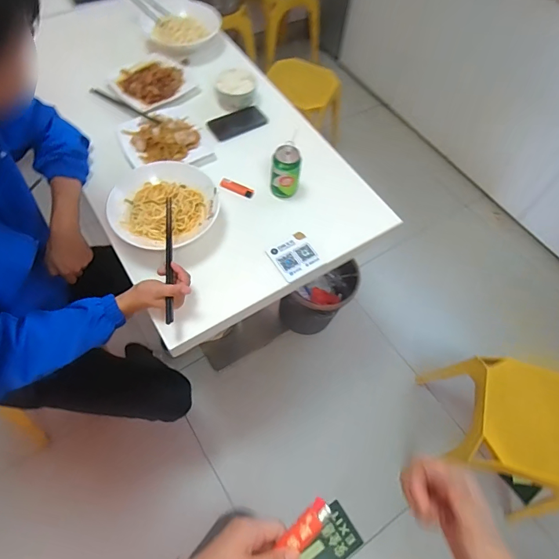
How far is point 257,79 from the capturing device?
107.6 cm

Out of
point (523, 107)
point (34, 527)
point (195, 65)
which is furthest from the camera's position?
point (523, 107)

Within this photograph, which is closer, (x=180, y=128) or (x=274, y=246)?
(x=274, y=246)

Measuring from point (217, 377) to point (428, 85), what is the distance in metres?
1.878

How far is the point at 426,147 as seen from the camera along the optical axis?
2.235 metres

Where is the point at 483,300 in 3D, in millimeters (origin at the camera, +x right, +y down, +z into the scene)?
(1040, 108, 2024)

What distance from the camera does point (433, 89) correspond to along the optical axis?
2132mm

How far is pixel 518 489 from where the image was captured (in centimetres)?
131.8

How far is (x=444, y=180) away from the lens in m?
2.187

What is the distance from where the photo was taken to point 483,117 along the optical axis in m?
1.972

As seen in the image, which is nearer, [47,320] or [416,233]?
[47,320]

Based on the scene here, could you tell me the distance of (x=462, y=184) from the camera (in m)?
2.108

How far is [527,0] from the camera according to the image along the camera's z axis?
1.732 m

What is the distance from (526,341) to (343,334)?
1.011m

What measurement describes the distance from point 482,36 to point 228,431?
82.89 inches

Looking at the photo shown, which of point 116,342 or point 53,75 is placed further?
point 116,342

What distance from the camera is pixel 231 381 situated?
1.418 meters

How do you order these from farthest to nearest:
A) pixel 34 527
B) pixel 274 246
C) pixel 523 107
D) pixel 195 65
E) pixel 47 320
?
pixel 523 107 → pixel 34 527 → pixel 195 65 → pixel 274 246 → pixel 47 320

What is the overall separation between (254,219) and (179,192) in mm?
174

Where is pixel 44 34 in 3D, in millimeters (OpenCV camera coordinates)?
(-681, -709, 1152)

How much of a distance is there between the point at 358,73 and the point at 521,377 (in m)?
2.035

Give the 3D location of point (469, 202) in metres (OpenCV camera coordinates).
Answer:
(0.995, -0.404, 2.079)

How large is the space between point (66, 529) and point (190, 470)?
426mm
